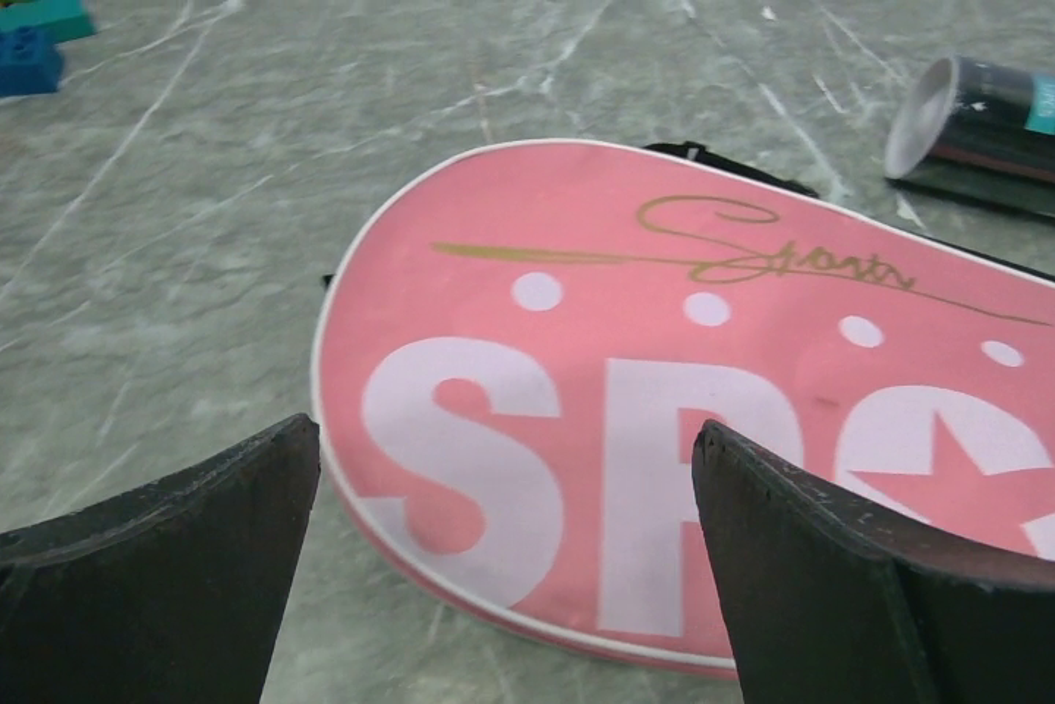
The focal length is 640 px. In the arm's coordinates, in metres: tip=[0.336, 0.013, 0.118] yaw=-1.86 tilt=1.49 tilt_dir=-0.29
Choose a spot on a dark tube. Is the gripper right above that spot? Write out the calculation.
Dark tube: pixel (1010, 138)
Going straight down, the gripper lands at: (502, 534)
Error right in the picture ≈ 0.245 m
Error up in the picture ≈ 0.200 m
Picture right, in the arm's axes = (cos(yaw), sin(yaw)) = (cos(-1.86), sin(-1.86)) = (-0.285, -0.958)
Picture up, in the arm's axes = (-sin(yaw), cos(yaw)) = (0.958, -0.285)
Move = error right × picture right + error up × picture up = 0.245 × (-0.285, -0.958) + 0.200 × (0.958, -0.285) = (0.122, -0.292) m
Goal = tip + move = (0.336, 0.013) + (0.122, -0.292) = (0.458, -0.279) m
Length of the move = √(0.122² + (-0.292)²) = 0.316 m
Lined up (within 0.02 m)? 0.316 ≥ 0.02, so no
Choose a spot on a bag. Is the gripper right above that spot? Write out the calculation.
Bag: pixel (595, 294)
Going straight down, the gripper lands at: (502, 534)
Error right in the picture ≈ 0.035 m
Error up in the picture ≈ 0.103 m
Picture right, in the arm's axes = (cos(yaw), sin(yaw)) = (cos(-1.86), sin(-1.86)) = (-0.285, -0.958)
Picture up, in the arm's axes = (-sin(yaw), cos(yaw)) = (0.958, -0.285)
Move = error right × picture right + error up × picture up = 0.035 × (-0.285, -0.958) + 0.103 × (0.958, -0.285) = (0.089, -0.063) m
Goal = tip + move = (0.336, 0.013) + (0.089, -0.063) = (0.425, -0.050) m
Length of the move = √(0.089² + (-0.063)²) = 0.109 m
Lined up (within 0.02 m)? 0.109 ≥ 0.02, so no
